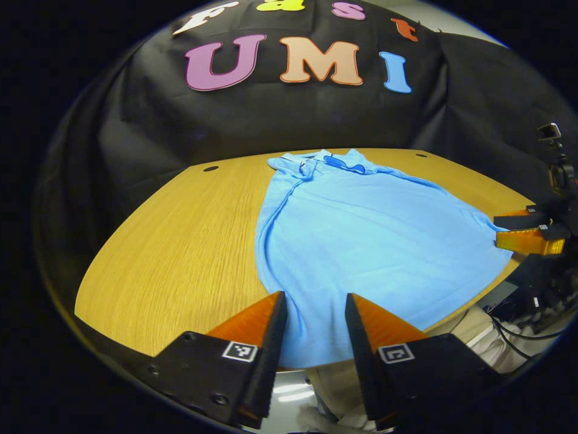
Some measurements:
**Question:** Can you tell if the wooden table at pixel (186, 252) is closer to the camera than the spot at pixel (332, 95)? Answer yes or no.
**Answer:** Yes

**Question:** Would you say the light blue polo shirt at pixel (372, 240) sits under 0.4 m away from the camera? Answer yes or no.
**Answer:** Yes

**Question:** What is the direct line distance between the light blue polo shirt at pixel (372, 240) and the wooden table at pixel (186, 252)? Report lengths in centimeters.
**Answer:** 22.6 cm

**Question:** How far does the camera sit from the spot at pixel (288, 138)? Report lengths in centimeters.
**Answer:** 68.7 cm

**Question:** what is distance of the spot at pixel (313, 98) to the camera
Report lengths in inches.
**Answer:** 23.3 in

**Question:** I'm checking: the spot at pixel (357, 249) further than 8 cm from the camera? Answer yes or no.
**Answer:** Yes

